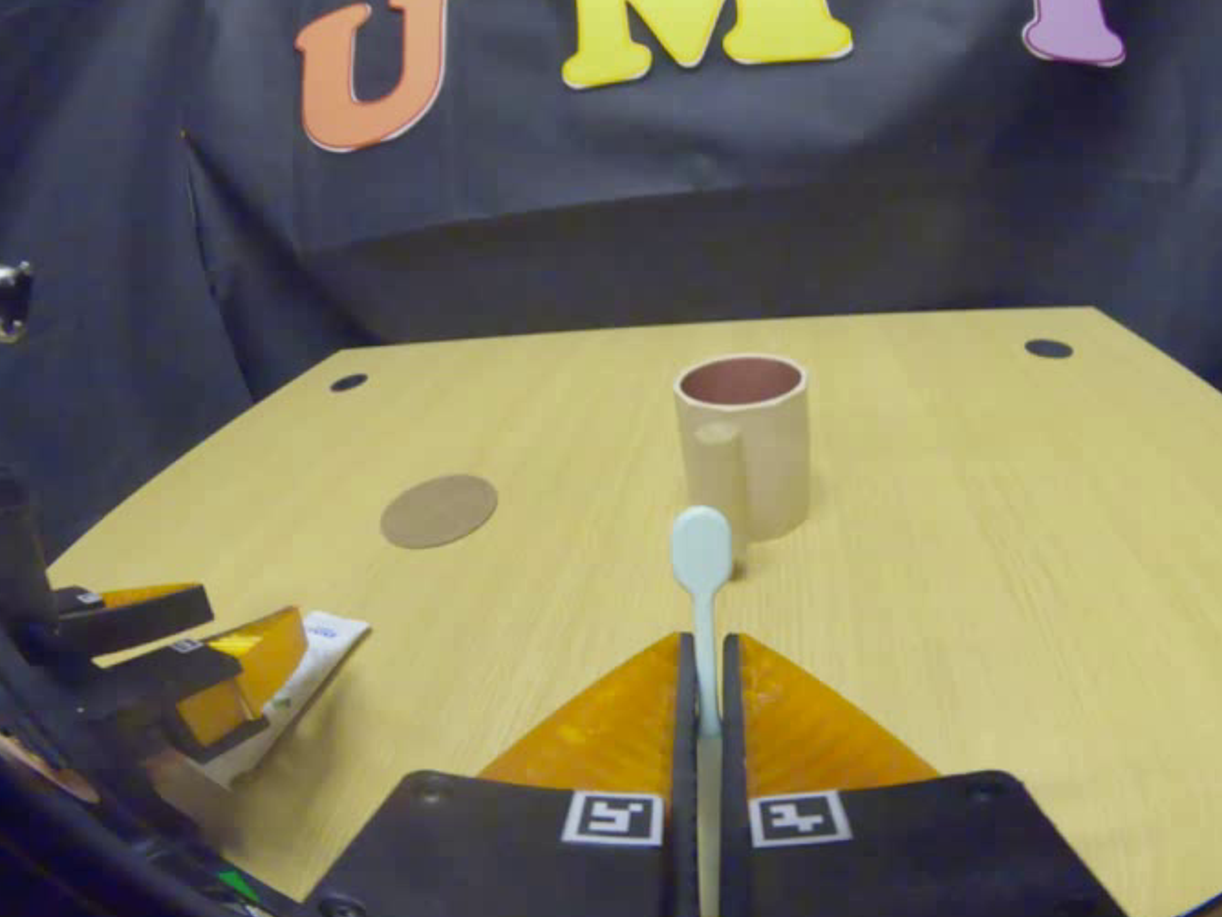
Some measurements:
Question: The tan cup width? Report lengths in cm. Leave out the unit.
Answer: 7.2

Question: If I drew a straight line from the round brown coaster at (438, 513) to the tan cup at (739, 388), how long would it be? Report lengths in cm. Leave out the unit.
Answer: 24.7

